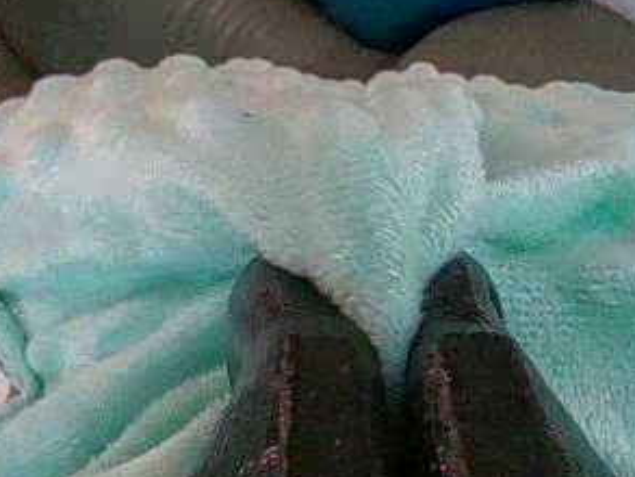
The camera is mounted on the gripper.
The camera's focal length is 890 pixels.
Query: When you look at this picture and think about how far things are from the camera, which would you say is nearer, the surface at (16, 194) or the surface at (525, 291)?
Result: surface at (525, 291)
Query: When you look at this picture and think about how far things are from the camera, which would you say is nearer, the surface at (79, 404) or the surface at (11, 293)?
Result: surface at (79, 404)
Query: When you look at this picture and think about how far things are from the camera, which would you say is nearer, the surface at (124, 324) or the surface at (337, 313)?
Result: surface at (337, 313)
Query: Depth of the surface at (536, 265) from the viewer? (Unit: cm) Leave out the unit.
Result: 10.7
Query: Distance of the surface at (525, 291) relative to the surface at (337, 313)? (Unit: cm) Leave out the unit.
Result: 3.3
Query: What's the length of the vector from the surface at (536, 265) to the surface at (11, 293)? (Unit: cm) Leave out the unit.
Result: 8.4
